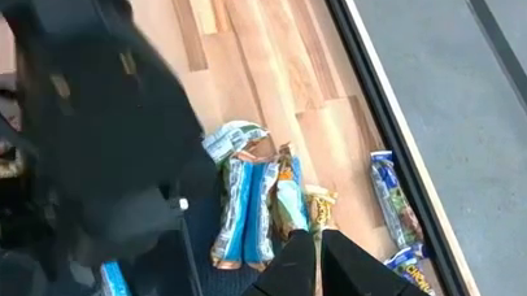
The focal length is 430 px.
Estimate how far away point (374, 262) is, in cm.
8.6
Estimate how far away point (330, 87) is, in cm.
54.6
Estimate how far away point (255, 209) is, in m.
0.447
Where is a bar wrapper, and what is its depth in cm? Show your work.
Position in the image: (226, 252)
Opposite edges: (224, 267), (238, 159)
Apparent size = sqrt((238 - 224)^2 + (267 - 159)^2) = 109 px
True size: about 11.7 cm
Distance from the camera = focal length * true size / apparent size = 430 * 11.7 / 109 = 46.2 cm
